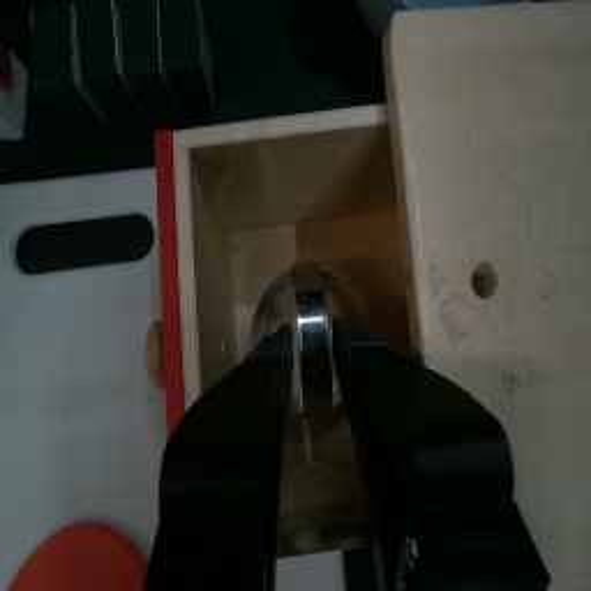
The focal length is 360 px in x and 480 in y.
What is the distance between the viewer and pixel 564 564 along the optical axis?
0.348 feet

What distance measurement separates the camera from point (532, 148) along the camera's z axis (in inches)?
4.72

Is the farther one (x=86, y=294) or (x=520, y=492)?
(x=86, y=294)

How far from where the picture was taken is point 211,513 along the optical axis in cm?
7.0

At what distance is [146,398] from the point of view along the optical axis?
20.6 centimetres

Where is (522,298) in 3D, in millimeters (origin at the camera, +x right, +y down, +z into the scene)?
(72, 1, 114)

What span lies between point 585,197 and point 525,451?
66mm

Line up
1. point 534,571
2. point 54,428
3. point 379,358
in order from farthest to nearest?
point 54,428 > point 379,358 > point 534,571

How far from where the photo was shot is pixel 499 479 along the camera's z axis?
71 millimetres

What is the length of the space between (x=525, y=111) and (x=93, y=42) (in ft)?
0.675

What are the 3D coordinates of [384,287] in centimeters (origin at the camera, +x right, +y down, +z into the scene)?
(5.3, -0.4, 21.6)

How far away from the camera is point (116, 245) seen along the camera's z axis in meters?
0.215

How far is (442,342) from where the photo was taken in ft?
0.364

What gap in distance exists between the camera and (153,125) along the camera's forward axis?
0.225 m

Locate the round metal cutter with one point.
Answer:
(308, 301)

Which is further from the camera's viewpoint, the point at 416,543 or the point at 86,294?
the point at 86,294

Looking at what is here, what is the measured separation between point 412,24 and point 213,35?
0.160 meters

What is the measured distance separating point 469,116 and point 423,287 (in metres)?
0.047
